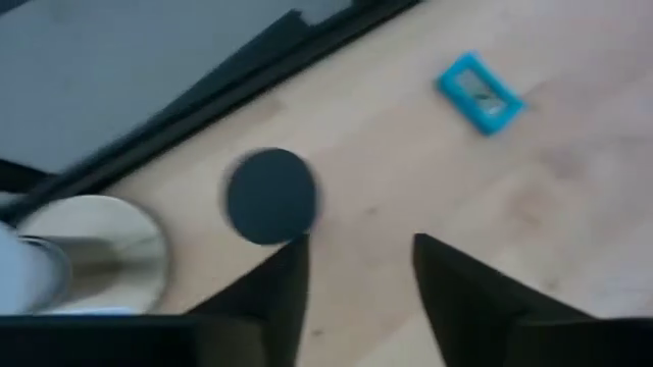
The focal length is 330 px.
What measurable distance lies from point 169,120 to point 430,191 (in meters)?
0.198

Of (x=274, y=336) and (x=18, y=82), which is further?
(x=18, y=82)

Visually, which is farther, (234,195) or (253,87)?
(253,87)

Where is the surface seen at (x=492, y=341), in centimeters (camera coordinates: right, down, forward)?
(3.1, 3.0, 6.3)

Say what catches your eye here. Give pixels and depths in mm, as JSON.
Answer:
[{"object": "black disc", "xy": [270, 197], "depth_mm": 148}]

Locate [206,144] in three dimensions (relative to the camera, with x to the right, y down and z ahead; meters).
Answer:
(-0.093, -0.032, 0.249)

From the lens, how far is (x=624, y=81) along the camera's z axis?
0.280 m

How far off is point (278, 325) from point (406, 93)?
0.237 m

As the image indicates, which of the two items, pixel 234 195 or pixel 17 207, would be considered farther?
pixel 17 207

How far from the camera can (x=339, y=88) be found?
263 mm

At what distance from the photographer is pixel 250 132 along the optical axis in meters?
0.253

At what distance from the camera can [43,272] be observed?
151 mm

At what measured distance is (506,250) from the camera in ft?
0.822

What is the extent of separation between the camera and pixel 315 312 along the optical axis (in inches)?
9.25

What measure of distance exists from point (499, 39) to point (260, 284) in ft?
0.992

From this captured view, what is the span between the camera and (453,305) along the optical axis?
7.8cm

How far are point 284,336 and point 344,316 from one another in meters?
0.176

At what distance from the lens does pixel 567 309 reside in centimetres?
6.0
